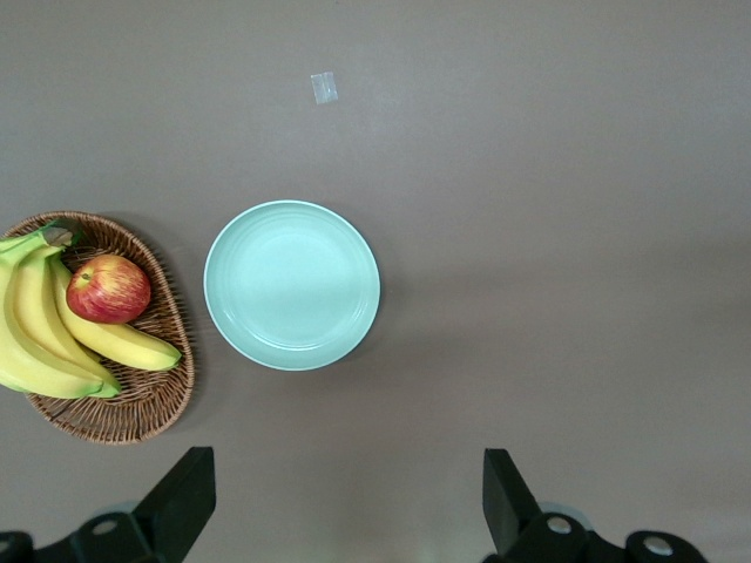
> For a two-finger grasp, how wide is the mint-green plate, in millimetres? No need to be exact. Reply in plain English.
About 197 mm, judging by the image.
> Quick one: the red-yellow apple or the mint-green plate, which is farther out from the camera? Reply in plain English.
The more distant is the mint-green plate.
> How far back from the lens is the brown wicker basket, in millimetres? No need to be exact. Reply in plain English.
Its depth is about 552 mm.
